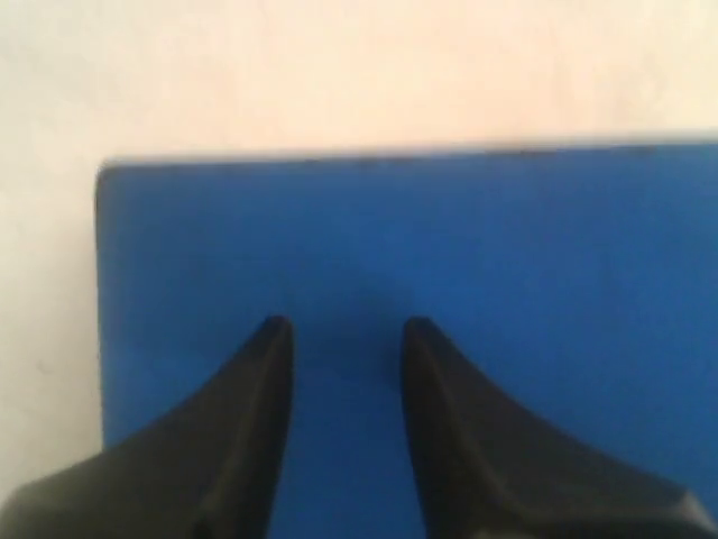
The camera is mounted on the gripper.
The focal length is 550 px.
Which one is deeper in the image, the spot at pixel (66, 197) or the spot at pixel (270, 437)?
Answer:
the spot at pixel (66, 197)
How far away does the spot at pixel (181, 431) sit from the point where this was shot? A rough figure will do.
Answer:
around 7 cm
i need the depth for the spot at pixel (93, 327)
A rough figure will do.
Answer:
around 17 cm
For this image, determine the depth of the spot at pixel (598, 37). A rough figure will do.
Answer:
around 25 cm
Quick one: depth of the spot at pixel (379, 84)? A rough figure will do.
Answer:
around 22 cm
How far off is the spot at pixel (195, 143) from whoever took this picture? A rough figure will do.
Answer:
around 19 cm
